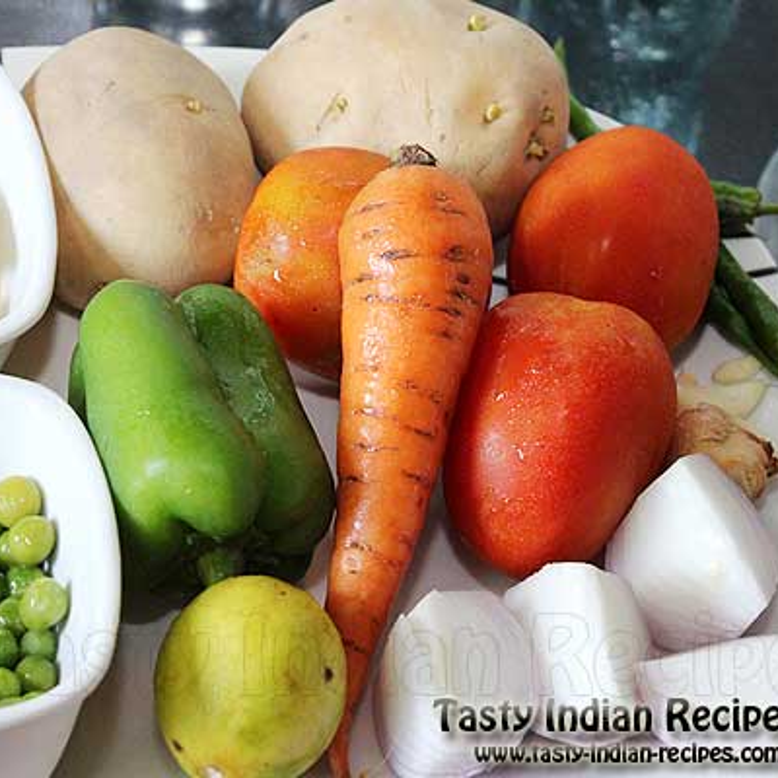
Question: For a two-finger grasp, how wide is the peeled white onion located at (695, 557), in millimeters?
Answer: 45 mm.

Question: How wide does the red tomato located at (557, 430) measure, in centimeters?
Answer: 5.2 cm.

